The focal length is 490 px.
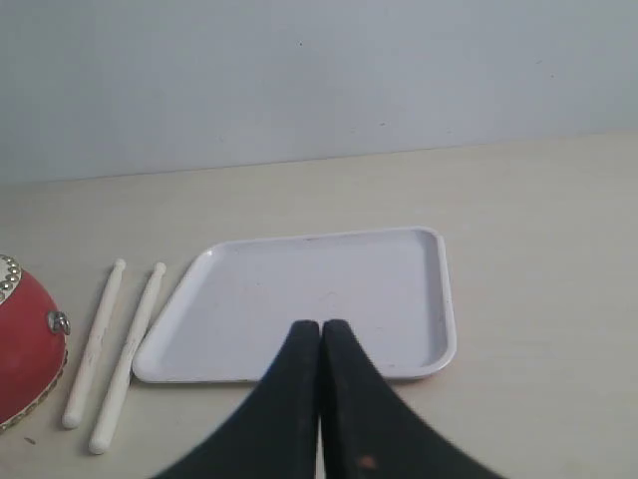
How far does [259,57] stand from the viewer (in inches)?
26.69

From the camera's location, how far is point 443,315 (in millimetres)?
391

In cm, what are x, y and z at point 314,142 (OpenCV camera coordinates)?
(-0.4, -11.5, 73.1)

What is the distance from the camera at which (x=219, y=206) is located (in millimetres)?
662

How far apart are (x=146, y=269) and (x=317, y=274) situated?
0.21 metres

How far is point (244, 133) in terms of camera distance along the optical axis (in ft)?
2.46

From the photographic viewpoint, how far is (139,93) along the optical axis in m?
0.75

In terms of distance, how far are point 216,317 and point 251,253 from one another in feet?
0.33

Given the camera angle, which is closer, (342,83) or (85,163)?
(342,83)

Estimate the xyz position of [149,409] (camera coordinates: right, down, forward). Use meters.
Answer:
(-0.126, 0.142, 0.371)

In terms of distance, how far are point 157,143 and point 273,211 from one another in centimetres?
29.3

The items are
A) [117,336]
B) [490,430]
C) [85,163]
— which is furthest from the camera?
[85,163]

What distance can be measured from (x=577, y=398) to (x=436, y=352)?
0.302 ft

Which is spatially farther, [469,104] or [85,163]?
[85,163]

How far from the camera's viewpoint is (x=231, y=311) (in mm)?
453

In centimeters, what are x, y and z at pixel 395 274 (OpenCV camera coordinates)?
(7.2, 5.1, 45.5)

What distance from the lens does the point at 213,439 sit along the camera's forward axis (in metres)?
0.07

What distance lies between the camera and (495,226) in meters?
0.50

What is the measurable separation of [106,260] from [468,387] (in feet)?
1.43

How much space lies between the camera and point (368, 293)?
17.24 inches

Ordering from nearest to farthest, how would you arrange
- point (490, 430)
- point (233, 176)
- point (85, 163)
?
1. point (490, 430)
2. point (233, 176)
3. point (85, 163)

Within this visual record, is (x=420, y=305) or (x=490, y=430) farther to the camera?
(x=420, y=305)

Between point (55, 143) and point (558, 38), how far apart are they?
2.568 feet
